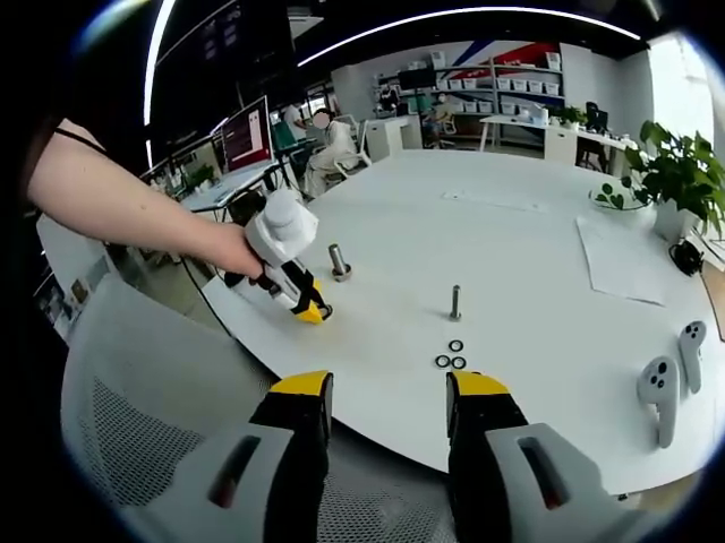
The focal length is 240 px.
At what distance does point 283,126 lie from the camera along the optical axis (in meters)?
1.686

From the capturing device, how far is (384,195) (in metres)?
0.715

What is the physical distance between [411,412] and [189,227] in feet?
1.076

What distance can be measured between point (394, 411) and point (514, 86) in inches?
234.21

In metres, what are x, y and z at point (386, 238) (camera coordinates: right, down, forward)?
(0.016, -0.069, 0.515)

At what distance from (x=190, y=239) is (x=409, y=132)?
14.754ft

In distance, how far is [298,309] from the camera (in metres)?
0.310

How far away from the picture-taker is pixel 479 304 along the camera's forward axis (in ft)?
1.068

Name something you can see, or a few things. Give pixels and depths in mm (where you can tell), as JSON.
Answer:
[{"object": "paper sheet", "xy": [616, 258]}, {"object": "mesh chair", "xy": [136, 420]}, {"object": "thinner stud", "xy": [455, 302], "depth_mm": 296}]

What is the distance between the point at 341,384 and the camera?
27.3 cm

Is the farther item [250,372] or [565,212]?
[565,212]

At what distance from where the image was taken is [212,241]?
23.1 cm

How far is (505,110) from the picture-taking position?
3.924 meters

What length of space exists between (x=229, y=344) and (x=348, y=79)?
6932mm

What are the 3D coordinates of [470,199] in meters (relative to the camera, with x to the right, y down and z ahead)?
(0.243, -0.189, 0.591)

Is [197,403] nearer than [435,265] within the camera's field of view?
Yes

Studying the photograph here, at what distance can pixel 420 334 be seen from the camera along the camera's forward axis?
31.0 cm

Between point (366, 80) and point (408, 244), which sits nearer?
point (408, 244)
